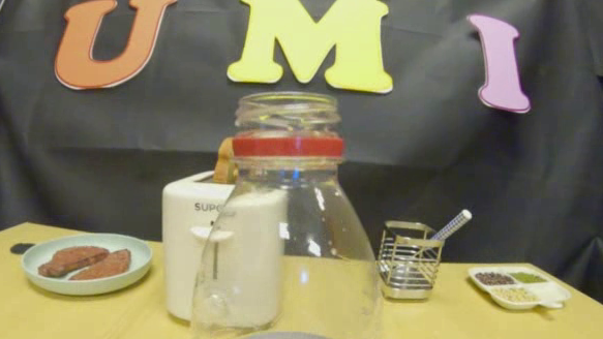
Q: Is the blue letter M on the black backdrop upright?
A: The M is upright, but it's yellow.
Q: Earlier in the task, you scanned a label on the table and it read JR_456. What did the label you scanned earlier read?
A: The label read JR_456.
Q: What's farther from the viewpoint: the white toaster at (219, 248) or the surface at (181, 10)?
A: The surface at (181, 10).
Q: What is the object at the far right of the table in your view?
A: A small white divided tray
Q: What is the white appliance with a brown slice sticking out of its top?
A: It is a toaster.
